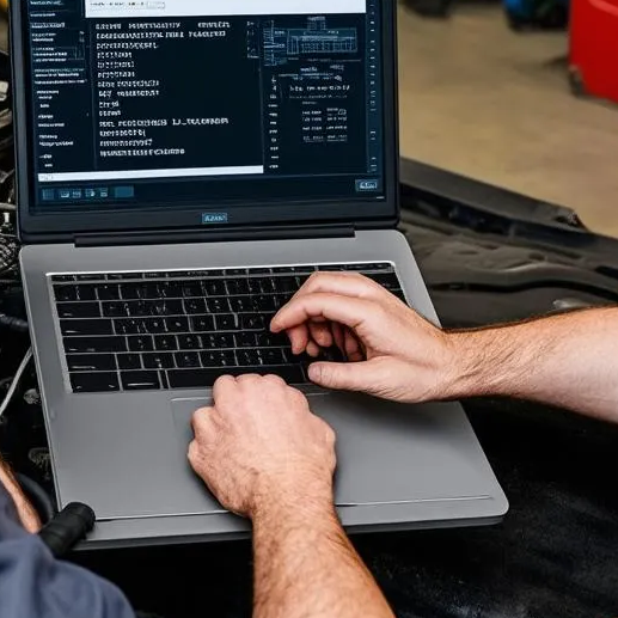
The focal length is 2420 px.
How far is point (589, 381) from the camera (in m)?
2.032
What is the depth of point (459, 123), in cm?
435.7
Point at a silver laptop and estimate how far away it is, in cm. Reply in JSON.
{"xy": [209, 209], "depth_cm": 208.4}
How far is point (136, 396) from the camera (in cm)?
189.3
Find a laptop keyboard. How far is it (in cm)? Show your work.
Pixel: (183, 325)
Edge pixels: (61, 340), (404, 297)
Size in pixels = sqrt((404 - 61)^2 + (340 - 297)^2) = 346 px
Physical size: about 28.1 cm
Distance = focal length * physical size / size in pixels = 2420 * 28.1 / 346 = 196.5 cm
